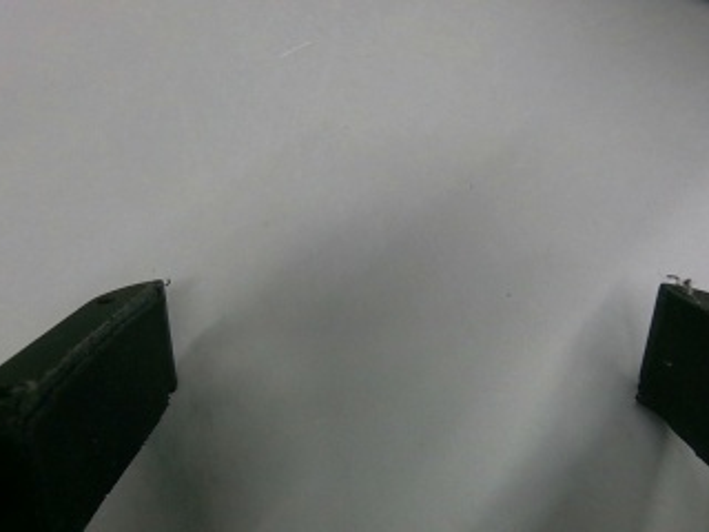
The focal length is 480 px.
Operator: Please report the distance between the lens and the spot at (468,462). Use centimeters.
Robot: About 10.7cm.
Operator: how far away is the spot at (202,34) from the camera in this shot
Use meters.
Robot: Roughly 0.165m from the viewpoint.
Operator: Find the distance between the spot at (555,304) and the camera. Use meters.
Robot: Its depth is about 0.123m.
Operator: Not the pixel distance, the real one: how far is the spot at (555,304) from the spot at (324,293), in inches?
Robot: I'd say 2.3in.
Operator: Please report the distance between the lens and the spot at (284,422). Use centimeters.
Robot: I'd say 11.1cm.
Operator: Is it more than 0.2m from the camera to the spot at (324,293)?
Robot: No.
